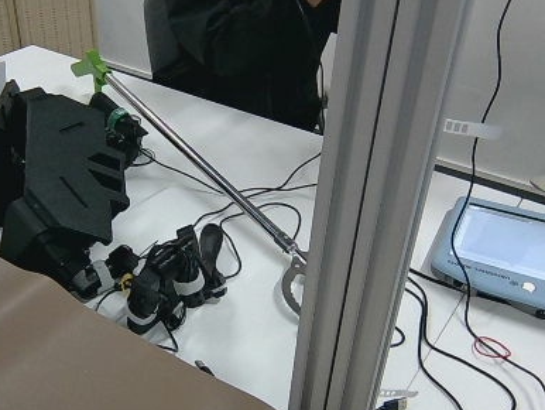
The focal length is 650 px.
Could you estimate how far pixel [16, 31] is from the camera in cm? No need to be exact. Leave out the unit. 222
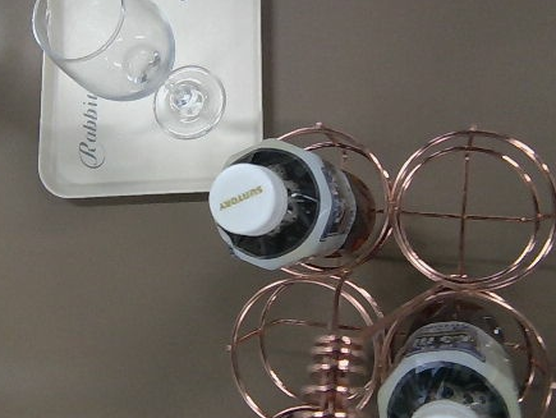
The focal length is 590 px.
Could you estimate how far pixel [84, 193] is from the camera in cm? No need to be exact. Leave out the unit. 56
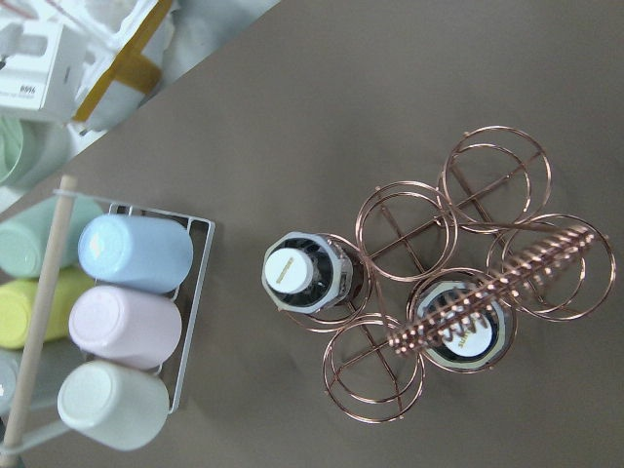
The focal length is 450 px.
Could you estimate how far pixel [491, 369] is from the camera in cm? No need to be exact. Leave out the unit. 47
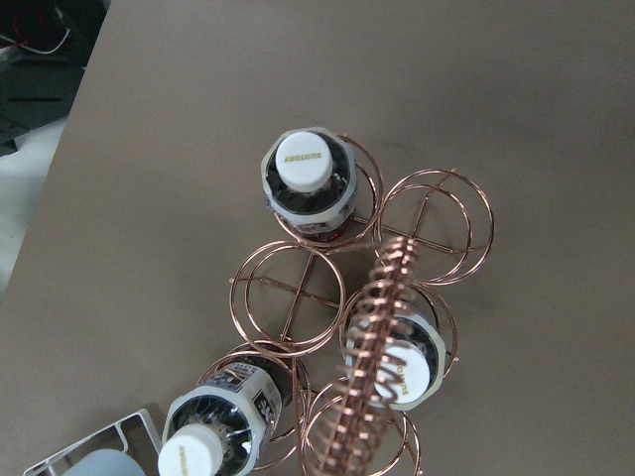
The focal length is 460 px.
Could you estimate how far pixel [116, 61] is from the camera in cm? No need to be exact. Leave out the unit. 50
